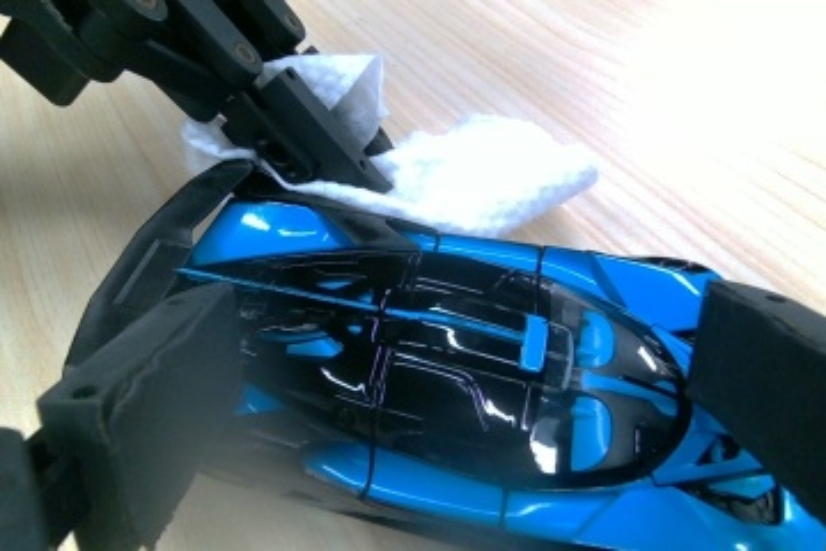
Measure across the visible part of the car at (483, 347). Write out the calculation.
True size ≈ 6.0 cm
Endpoints: (446, 518), (506, 242)
Size in pixels = √((506 − 446)² + (518 − 242)²) = 282 px
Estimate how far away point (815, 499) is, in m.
0.06
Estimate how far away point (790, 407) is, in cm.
6.7
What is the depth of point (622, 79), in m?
0.19
